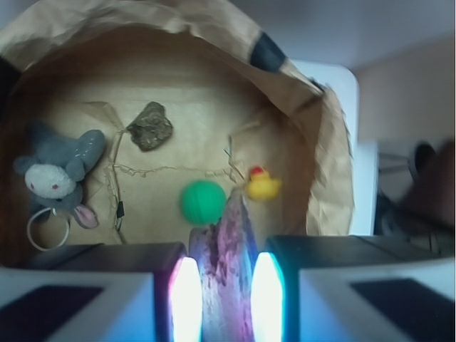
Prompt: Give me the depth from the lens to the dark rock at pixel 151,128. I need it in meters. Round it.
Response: Looks like 0.18 m.

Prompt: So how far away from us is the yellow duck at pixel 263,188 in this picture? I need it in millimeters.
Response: It's roughly 210 mm from the lens.

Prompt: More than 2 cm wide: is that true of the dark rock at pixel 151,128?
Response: yes

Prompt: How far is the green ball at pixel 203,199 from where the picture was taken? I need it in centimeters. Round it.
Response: Close to 19 cm.

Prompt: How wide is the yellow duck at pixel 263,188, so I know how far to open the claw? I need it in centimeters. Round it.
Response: Maybe 3 cm.

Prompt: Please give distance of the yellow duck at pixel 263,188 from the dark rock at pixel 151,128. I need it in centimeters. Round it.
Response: About 11 cm.

